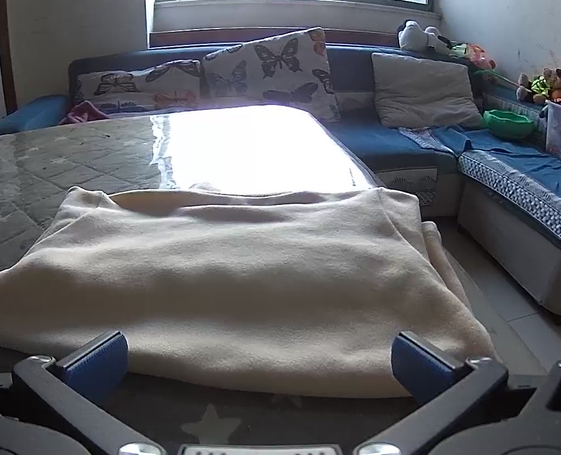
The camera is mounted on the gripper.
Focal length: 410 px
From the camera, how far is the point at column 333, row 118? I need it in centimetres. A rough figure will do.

~196 centimetres

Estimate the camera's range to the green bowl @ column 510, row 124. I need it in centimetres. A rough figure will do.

~171 centimetres

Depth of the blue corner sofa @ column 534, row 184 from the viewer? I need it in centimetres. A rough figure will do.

~126 centimetres

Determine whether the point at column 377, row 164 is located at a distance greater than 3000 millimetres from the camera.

no

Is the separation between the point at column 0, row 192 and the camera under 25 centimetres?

no

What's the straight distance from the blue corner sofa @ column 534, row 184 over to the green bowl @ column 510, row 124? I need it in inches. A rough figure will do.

~24 inches

